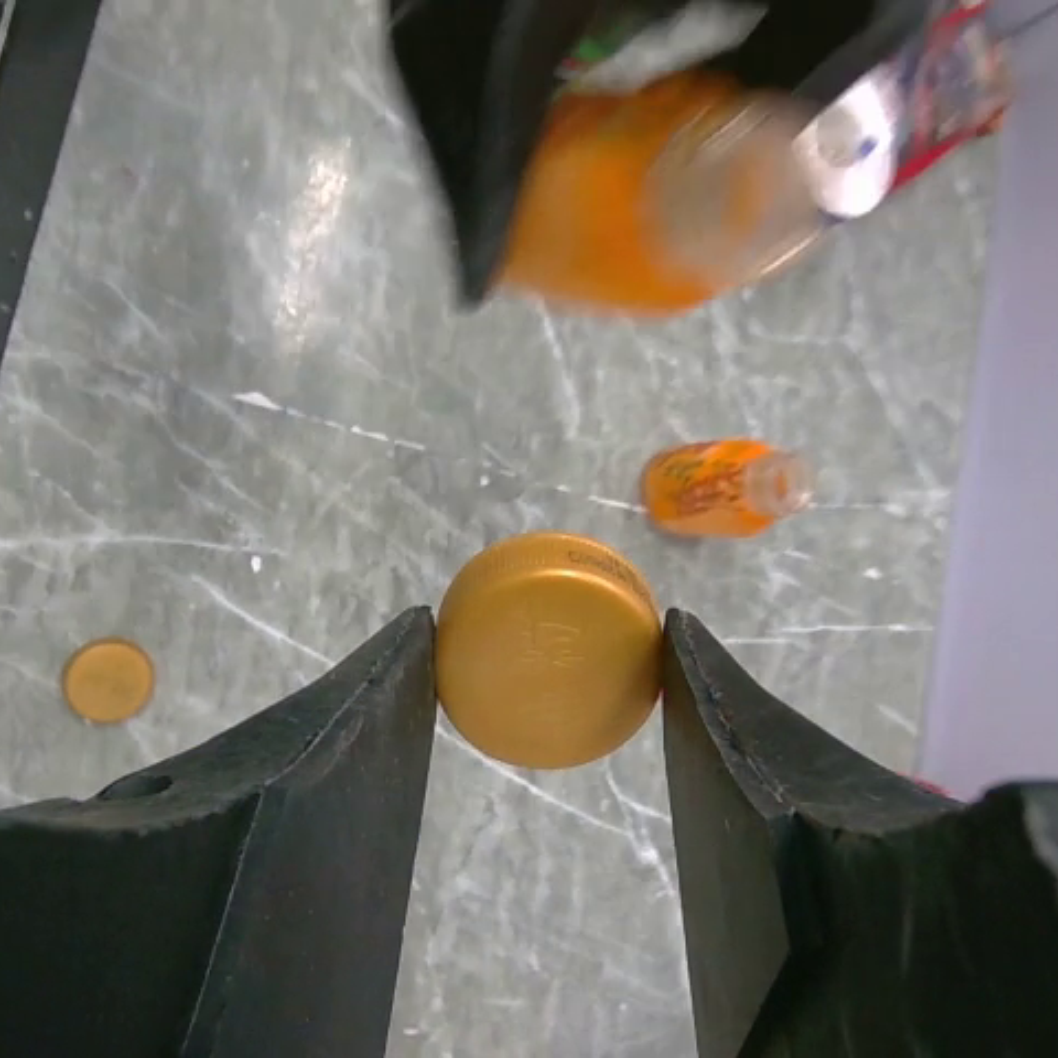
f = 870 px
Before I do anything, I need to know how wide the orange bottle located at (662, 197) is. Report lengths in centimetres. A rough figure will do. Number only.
7
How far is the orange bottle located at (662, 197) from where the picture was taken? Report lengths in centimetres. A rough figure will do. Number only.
19
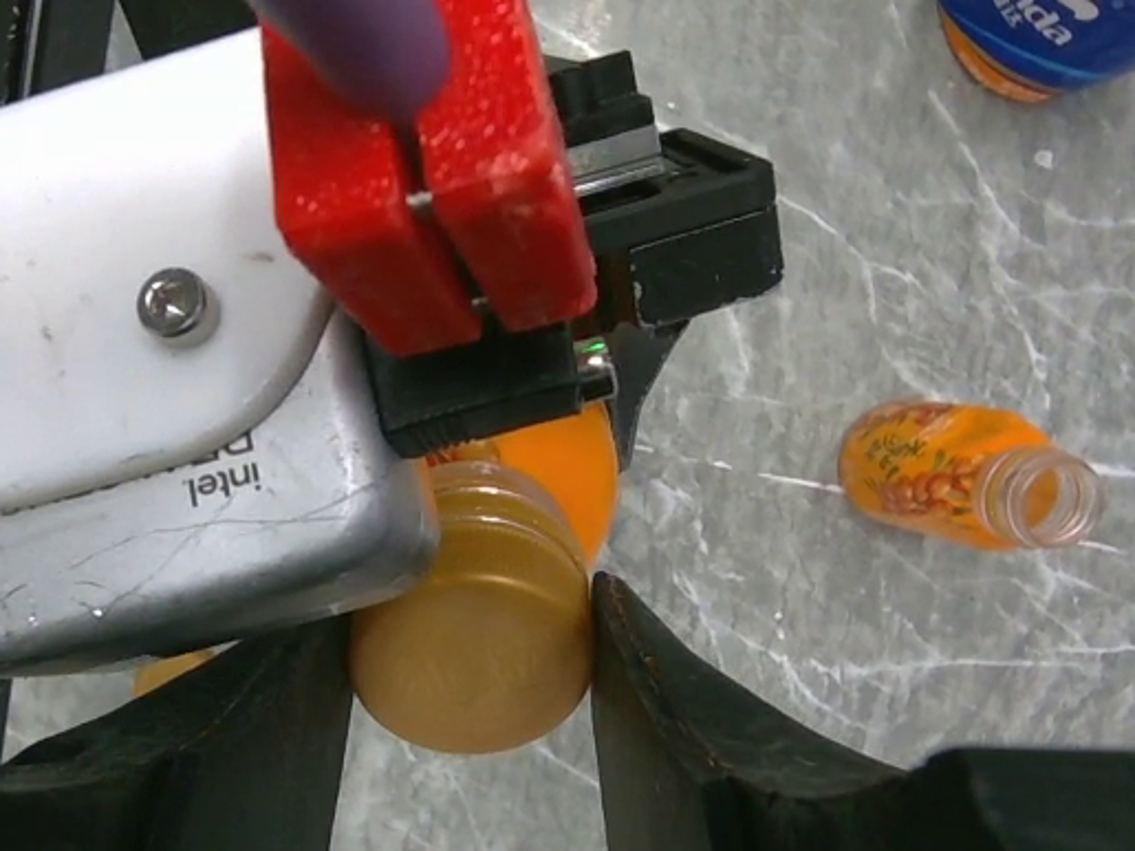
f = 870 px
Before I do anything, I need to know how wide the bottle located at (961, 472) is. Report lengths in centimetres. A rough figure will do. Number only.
6
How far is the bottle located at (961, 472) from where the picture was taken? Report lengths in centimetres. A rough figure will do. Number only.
35
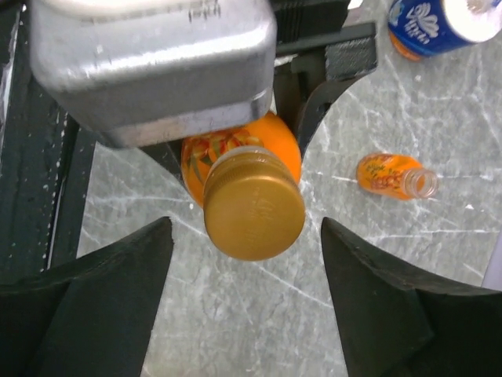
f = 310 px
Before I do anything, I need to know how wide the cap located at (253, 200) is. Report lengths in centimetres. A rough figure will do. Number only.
4
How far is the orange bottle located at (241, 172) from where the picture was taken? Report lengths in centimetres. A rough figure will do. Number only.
11
